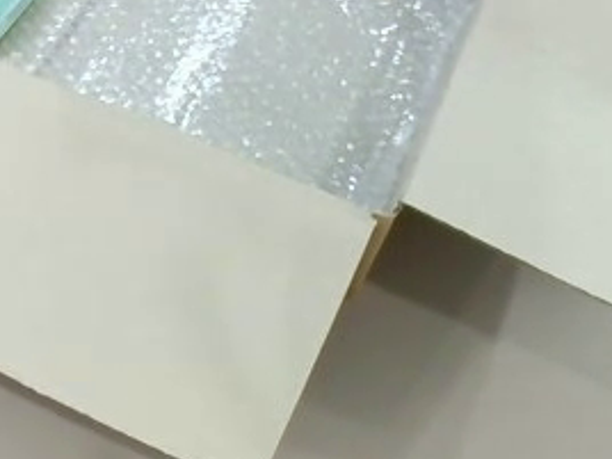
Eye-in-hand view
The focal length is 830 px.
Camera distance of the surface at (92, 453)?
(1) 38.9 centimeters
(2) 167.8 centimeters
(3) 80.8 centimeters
(1) 38.9 centimeters
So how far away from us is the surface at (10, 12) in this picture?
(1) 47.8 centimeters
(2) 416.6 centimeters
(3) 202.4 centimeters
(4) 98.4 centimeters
(1) 47.8 centimeters
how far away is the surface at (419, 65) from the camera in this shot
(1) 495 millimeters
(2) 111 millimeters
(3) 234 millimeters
(1) 495 millimeters
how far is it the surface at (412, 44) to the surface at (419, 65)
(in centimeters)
1.9 centimeters
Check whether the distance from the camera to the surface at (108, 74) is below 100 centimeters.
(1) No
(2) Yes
(2) Yes
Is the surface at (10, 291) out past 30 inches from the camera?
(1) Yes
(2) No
(2) No
